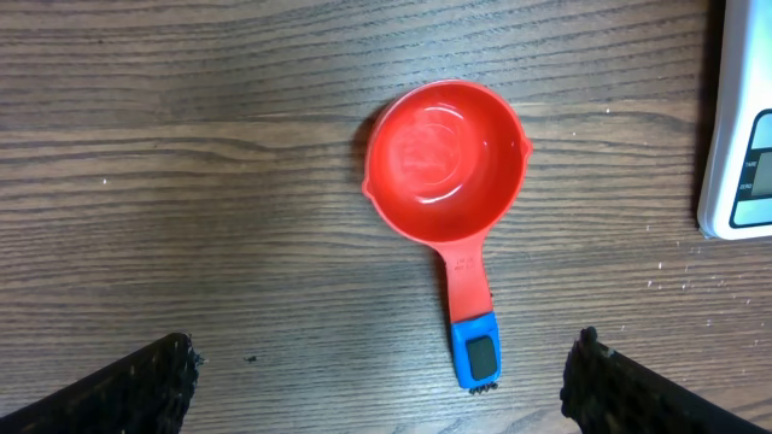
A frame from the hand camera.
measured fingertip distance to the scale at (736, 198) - 190 mm.
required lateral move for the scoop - Right.
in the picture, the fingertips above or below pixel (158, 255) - Below.
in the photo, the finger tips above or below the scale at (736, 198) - Below.
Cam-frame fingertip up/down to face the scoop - Up.
